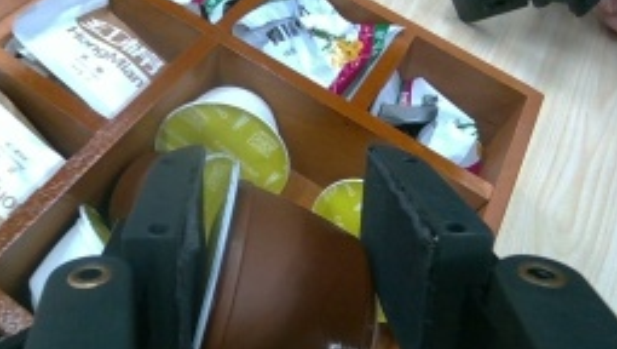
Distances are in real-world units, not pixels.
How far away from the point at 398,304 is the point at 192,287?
34 millimetres

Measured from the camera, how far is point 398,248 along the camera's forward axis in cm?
8.9

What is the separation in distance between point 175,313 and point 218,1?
177 mm

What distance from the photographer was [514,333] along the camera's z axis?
0.221 feet

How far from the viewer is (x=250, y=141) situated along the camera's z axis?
19.5 cm

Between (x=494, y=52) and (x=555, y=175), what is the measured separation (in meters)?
0.09

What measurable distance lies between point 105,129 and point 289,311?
112 mm

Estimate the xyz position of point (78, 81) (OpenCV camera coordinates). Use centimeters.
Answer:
(-8.5, -3.4, 18.4)

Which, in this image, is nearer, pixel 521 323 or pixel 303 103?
pixel 521 323

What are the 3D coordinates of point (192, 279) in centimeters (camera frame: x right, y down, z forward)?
(-1.8, 1.6, 8.0)

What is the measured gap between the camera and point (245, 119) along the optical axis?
0.19 m

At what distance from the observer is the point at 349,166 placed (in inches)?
8.73

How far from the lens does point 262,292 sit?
8.6 centimetres

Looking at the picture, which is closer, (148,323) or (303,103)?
(148,323)

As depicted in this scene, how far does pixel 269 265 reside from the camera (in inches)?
3.49

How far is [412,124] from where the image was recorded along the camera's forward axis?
0.710 ft

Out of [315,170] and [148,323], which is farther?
[315,170]

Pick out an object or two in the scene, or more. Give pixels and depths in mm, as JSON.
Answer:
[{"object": "wooden box", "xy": [497, 88], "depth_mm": 239}]
